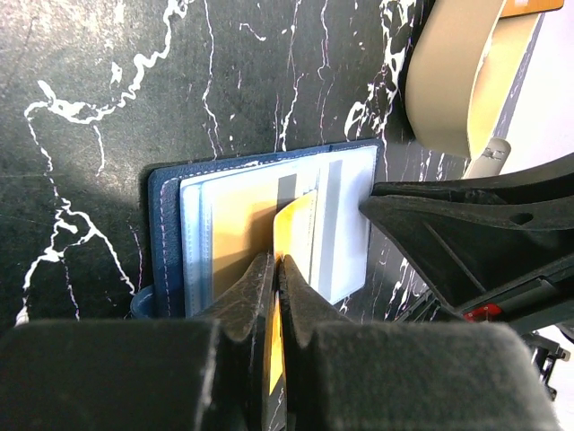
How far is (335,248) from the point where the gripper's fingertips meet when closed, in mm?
64

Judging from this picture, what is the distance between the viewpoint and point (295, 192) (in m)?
0.160

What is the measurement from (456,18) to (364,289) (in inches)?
7.62

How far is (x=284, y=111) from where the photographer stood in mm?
146

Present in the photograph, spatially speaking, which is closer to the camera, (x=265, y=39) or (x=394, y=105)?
(x=265, y=39)

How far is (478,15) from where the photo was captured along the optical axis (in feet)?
0.629

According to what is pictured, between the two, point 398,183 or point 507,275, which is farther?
point 398,183

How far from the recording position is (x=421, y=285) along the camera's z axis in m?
0.428

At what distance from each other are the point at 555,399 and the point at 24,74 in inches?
19.80

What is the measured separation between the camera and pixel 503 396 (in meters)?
0.030

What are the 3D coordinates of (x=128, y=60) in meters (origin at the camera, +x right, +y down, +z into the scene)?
(-0.041, -0.042, 0.093)

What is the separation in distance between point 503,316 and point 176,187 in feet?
0.588

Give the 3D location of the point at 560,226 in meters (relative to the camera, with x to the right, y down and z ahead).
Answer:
(0.118, 0.004, 0.147)

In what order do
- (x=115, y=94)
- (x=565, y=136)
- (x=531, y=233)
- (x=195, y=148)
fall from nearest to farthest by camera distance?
(x=115, y=94), (x=195, y=148), (x=531, y=233), (x=565, y=136)

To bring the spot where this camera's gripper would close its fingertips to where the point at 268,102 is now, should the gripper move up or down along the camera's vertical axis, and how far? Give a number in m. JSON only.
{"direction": "up", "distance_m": 0.064}

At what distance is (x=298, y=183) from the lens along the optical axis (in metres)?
0.161

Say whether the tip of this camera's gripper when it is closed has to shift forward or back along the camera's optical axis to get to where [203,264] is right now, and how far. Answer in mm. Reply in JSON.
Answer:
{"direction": "back", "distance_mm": 22}

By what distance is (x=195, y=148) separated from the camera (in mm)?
118

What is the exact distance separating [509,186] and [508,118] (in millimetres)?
459

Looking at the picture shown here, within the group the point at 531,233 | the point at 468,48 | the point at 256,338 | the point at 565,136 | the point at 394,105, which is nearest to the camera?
the point at 256,338

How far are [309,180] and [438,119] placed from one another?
107 millimetres

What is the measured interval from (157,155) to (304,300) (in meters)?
0.062

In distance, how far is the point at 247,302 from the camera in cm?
9.2

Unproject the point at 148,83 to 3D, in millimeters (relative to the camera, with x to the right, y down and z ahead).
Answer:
(-38, -38, 99)

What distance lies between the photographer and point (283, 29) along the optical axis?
0.436 feet

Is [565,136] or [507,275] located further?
[565,136]

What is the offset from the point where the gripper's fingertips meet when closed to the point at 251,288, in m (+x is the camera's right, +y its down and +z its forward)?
(-0.007, 0.002, -0.046)
